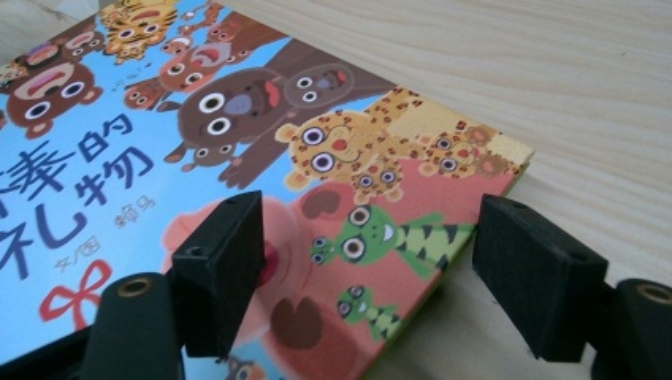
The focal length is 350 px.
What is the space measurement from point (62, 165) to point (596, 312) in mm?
192

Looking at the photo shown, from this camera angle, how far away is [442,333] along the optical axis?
113 millimetres

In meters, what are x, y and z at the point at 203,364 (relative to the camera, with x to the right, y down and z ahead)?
(-0.032, 0.042, 0.083)

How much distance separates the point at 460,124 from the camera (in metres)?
0.122

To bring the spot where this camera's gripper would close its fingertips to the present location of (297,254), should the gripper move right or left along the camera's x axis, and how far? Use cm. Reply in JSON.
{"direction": "left", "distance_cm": 1.9}

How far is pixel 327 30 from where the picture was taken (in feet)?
0.697

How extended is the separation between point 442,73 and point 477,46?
0.086 ft

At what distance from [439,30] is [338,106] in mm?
96

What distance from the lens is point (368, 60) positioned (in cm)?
19.1

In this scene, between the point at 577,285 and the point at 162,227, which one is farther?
the point at 162,227

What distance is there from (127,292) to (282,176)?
0.061 m

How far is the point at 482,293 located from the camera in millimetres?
117

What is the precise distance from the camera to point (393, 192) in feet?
0.392

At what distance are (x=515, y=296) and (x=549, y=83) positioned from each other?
0.410 ft

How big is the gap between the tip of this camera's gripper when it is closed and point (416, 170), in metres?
0.026

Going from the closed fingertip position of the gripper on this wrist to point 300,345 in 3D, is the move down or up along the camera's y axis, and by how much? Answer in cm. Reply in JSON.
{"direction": "down", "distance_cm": 3.1}

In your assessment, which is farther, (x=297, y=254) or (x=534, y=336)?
(x=297, y=254)

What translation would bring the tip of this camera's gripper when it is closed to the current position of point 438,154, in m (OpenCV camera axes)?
(0.028, -0.019, 0.013)

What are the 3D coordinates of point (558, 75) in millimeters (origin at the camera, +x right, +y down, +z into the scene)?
(104, -54, 160)

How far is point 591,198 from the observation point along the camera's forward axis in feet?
0.415

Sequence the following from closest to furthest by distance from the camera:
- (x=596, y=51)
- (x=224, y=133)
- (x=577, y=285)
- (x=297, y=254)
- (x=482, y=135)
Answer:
(x=577, y=285)
(x=297, y=254)
(x=482, y=135)
(x=224, y=133)
(x=596, y=51)

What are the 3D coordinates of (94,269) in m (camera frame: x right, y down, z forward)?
(-0.082, 0.027, 0.116)

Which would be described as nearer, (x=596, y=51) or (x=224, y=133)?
(x=224, y=133)

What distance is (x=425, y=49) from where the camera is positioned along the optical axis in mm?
186

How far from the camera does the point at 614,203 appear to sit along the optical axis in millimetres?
124

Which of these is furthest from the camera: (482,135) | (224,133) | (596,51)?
(596,51)

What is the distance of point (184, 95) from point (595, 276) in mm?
167
